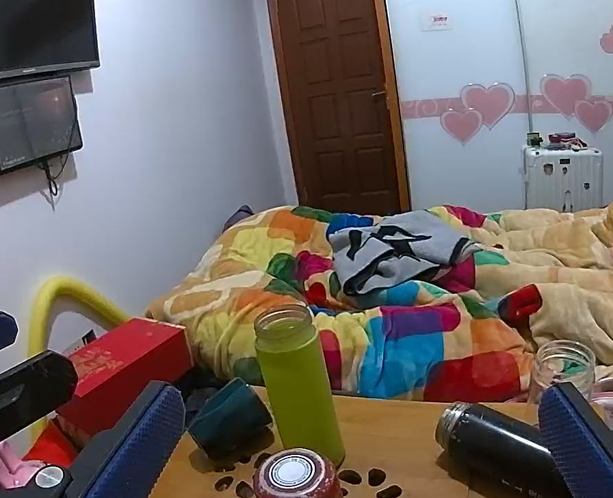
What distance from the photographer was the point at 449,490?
1.149 ft

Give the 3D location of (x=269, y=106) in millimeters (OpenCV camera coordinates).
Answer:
(-288, -1056, 3023)

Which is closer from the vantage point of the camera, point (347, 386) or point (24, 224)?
point (347, 386)

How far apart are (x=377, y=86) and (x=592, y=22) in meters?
1.486

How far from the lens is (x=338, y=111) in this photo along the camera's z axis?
2889 mm

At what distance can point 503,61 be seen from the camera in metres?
1.882

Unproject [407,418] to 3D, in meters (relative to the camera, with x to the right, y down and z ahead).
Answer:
(0.118, 0.204, 0.471)

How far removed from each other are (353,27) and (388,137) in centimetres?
82.3

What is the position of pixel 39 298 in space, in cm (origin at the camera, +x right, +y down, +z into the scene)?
(-94.6, 15.8, 126.7)

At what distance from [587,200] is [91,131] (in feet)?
6.984

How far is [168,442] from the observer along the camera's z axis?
106mm

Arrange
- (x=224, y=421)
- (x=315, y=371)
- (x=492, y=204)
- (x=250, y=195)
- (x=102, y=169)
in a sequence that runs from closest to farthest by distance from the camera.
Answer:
1. (x=315, y=371)
2. (x=224, y=421)
3. (x=102, y=169)
4. (x=492, y=204)
5. (x=250, y=195)

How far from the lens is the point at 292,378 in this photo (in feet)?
1.213

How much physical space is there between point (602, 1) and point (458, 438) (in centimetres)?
234.4

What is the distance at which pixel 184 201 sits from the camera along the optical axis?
83.15 inches

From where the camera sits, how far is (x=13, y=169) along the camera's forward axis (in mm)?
1138

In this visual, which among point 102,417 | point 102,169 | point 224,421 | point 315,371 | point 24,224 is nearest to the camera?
point 315,371

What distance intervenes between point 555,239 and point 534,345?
1.490 ft

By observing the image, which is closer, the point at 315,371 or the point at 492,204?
the point at 315,371

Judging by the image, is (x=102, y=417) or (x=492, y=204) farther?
(x=492, y=204)

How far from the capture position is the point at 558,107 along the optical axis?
184.1 centimetres

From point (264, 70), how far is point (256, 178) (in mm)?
857

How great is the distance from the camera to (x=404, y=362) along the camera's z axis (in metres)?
0.671
